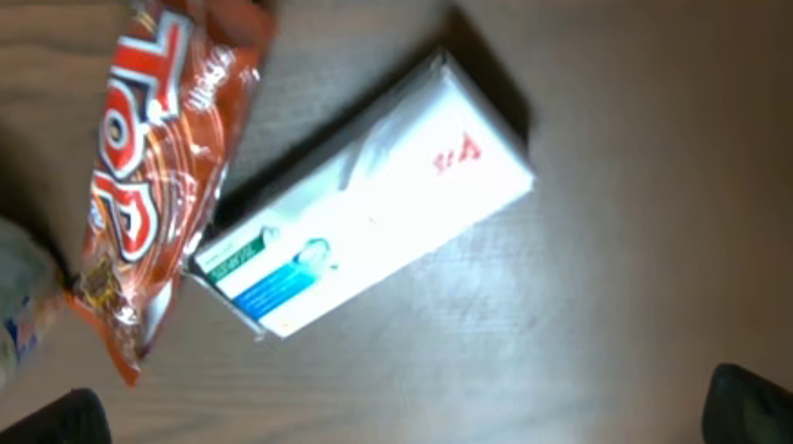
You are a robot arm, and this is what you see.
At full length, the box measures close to 12.4 cm.
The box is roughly 5.1 cm across.
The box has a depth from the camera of 19.3 cm.
